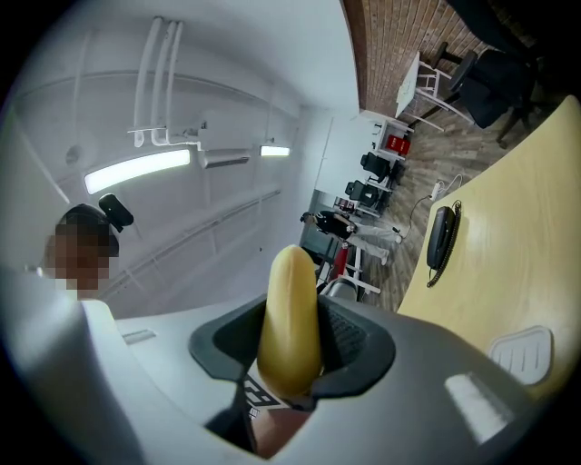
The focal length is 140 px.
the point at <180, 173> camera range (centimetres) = 169
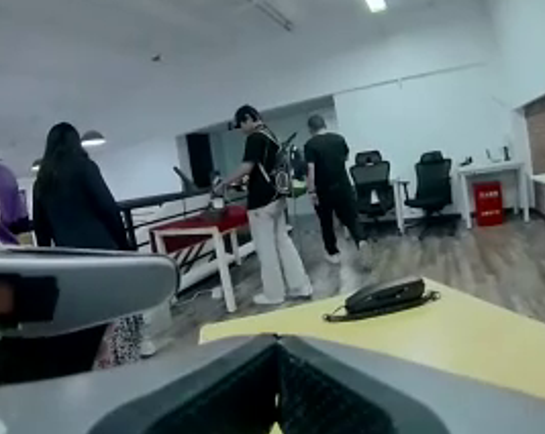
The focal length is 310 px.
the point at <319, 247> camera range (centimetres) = 390
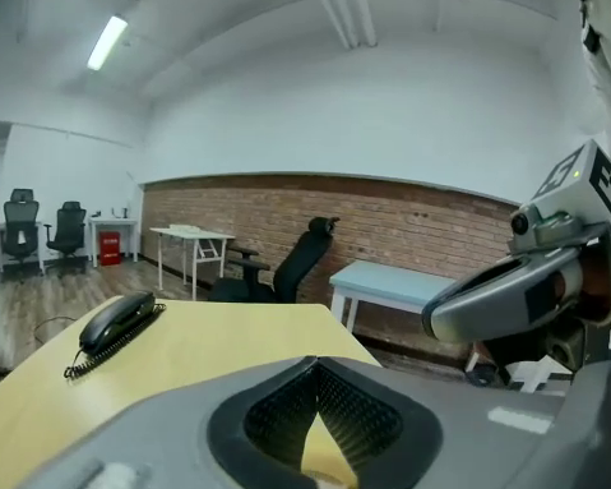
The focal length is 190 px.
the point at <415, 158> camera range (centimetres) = 125
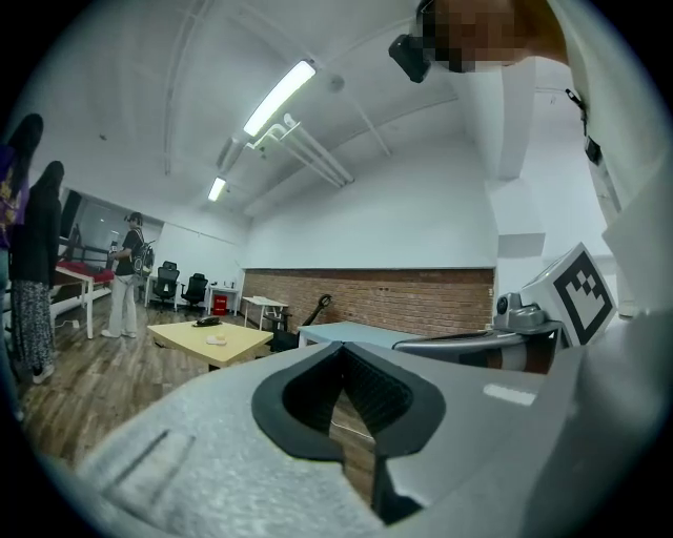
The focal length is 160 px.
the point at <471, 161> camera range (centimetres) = 123
